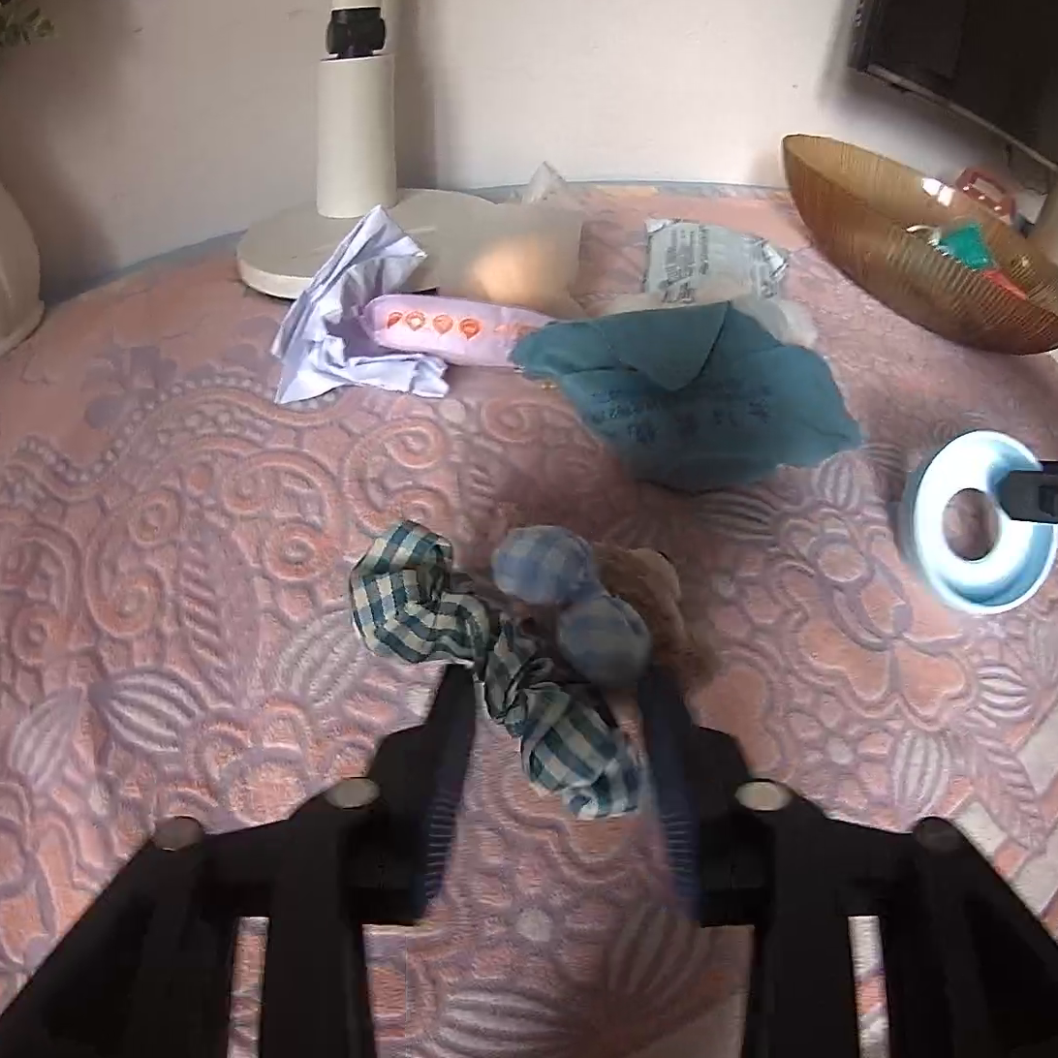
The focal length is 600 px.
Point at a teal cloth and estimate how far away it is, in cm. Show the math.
Location: (697, 395)
Opposite edges: (674, 308), (700, 490)
Span in pixels = √((700 - 674)² + (490 - 308)²) = 184 px
True span ≈ 6.4 cm
Distance from the camera = focal length · true span / span in pixels = 600 · 6.4 / 184 = 20.9 cm
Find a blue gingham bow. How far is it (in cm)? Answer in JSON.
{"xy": [417, 609], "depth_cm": 12.9}
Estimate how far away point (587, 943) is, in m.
0.117
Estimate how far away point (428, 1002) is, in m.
0.103
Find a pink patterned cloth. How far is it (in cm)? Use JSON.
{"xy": [110, 636], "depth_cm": 14.5}
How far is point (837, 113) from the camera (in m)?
0.448
